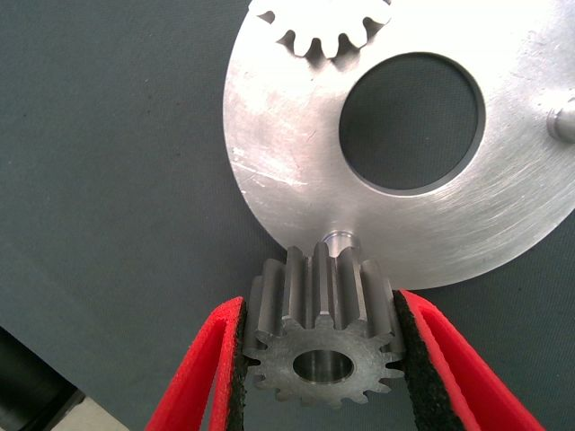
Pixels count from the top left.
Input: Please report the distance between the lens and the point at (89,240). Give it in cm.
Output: 17.3 centimetres.
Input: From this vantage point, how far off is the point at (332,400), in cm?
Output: 9.7 centimetres.
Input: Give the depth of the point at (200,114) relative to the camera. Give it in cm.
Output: 14.1 centimetres.
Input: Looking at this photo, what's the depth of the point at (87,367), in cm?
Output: 20.7 centimetres.
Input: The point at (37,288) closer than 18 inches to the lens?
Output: Yes.
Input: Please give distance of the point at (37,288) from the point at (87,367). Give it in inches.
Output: 2.3 inches.
